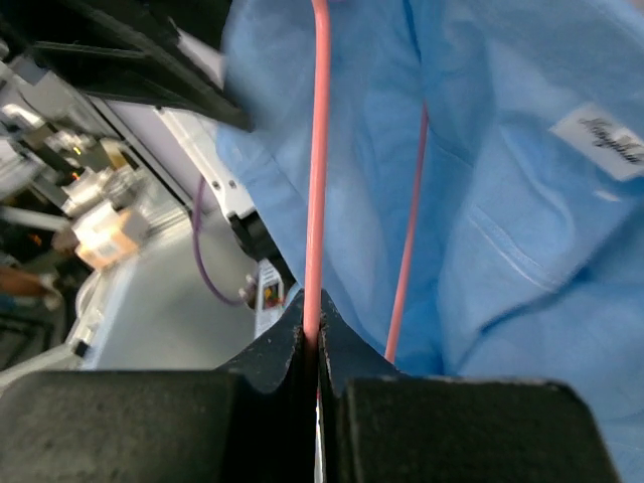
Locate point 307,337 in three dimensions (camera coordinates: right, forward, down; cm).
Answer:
(-0.4, 10.3, 2.4)

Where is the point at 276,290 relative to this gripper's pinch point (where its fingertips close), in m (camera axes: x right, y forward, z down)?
(-0.065, 0.446, 0.048)

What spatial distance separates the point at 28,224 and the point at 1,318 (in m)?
0.73

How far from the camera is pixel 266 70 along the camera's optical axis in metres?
0.14

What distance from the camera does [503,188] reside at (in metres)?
0.17

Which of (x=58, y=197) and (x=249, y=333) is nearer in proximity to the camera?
(x=249, y=333)

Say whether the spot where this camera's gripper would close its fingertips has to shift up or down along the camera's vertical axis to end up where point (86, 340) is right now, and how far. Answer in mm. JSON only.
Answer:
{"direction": "down", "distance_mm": 165}

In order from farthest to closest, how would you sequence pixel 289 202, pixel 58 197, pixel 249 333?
pixel 58 197 → pixel 249 333 → pixel 289 202

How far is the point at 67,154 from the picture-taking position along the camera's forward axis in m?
1.27

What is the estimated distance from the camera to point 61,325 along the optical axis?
2679mm

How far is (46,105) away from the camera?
694mm

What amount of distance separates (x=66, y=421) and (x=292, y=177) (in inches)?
5.53

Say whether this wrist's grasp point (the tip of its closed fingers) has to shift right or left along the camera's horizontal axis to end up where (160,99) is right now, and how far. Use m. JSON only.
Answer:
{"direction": "left", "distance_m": 0.057}

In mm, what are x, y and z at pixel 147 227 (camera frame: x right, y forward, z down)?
(-434, 978, -42)

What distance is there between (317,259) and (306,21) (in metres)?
0.09

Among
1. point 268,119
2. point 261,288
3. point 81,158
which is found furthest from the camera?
point 81,158

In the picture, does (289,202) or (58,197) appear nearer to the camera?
(289,202)

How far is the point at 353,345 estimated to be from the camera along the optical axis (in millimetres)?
95

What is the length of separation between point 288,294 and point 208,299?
6.65 inches

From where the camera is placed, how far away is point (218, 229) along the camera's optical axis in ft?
2.63

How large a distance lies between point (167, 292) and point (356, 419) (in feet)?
2.53

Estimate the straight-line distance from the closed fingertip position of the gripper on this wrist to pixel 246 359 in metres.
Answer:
0.07

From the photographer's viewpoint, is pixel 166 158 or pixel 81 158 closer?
pixel 166 158

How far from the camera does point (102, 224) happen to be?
915mm

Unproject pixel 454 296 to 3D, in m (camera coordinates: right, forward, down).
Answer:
(0.069, 0.204, 0.027)

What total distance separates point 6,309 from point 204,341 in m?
3.23

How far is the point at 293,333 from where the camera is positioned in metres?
0.10
